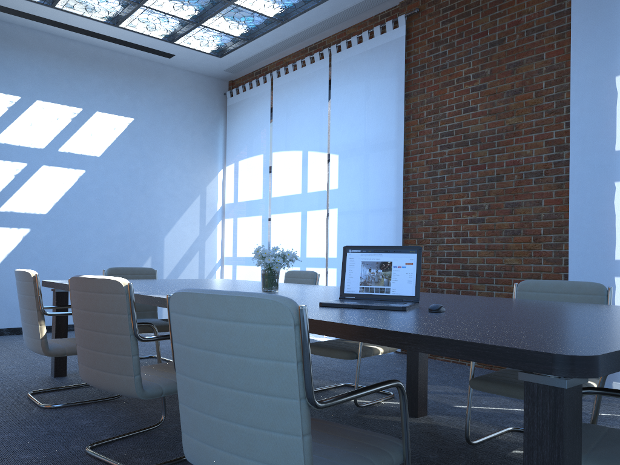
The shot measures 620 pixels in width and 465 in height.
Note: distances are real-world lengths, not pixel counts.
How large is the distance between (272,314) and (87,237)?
684 cm

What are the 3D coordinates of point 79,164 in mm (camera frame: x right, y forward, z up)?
(-3195, 7420, 1230)

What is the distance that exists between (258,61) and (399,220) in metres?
3.69

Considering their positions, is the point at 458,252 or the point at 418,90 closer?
the point at 458,252

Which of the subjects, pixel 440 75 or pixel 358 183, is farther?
pixel 358 183

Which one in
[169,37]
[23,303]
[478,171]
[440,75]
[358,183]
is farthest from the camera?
[169,37]

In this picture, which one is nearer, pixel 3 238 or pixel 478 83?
pixel 478 83

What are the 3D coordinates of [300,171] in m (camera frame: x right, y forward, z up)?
(-0.13, 7.33, 1.12)

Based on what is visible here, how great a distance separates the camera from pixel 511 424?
3.41 m

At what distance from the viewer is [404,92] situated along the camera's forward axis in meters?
5.97

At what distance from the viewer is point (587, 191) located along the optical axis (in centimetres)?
444

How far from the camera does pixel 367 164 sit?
6368mm

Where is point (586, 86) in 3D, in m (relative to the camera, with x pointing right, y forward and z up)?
(2.30, 4.47, 1.39)

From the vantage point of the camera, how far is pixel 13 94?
272 inches

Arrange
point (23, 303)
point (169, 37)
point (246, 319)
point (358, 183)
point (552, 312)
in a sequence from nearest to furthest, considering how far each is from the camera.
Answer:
point (246, 319) < point (552, 312) < point (23, 303) < point (358, 183) < point (169, 37)

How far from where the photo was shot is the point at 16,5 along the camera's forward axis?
251 inches

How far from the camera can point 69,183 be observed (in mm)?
7343

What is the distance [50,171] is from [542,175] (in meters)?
6.06

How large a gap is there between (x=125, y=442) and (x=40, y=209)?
5157 mm

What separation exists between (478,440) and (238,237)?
6.01m

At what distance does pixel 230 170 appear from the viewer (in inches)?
343

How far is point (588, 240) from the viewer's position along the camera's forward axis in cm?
442

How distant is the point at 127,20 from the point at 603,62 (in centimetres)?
546
